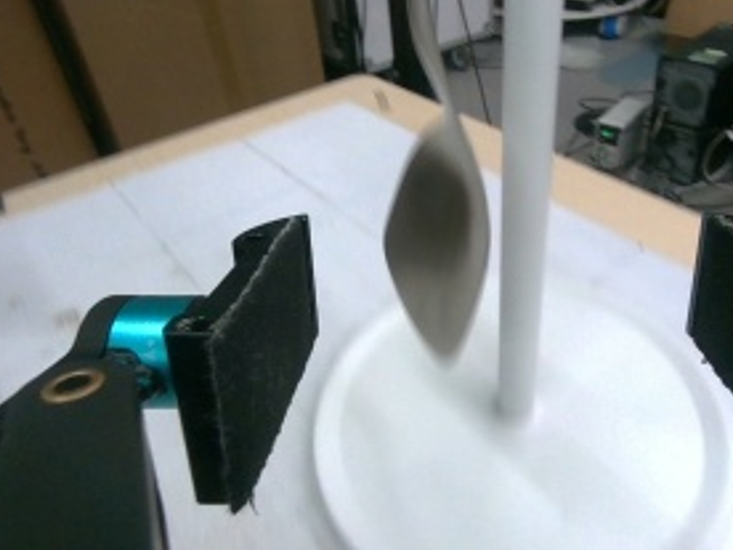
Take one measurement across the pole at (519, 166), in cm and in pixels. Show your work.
True size ≈ 1.8 cm
Edges: (502, 166), (550, 167)
Size in the image = √((550 − 502)² + (167 − 166)²) = 48 px
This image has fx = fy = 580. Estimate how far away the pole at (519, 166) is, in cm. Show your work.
Distance from the camera = focal length × true size / size in the image = 580 × 1.8 / 48 = 21.8 cm
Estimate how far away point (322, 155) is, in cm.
55.8
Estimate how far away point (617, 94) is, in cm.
230.6
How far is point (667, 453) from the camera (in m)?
0.273
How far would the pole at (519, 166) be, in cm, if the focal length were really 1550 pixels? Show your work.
Distance from the camera = focal length × true size / size in the image = 1550 × 1.8 / 48 = 58.1 cm
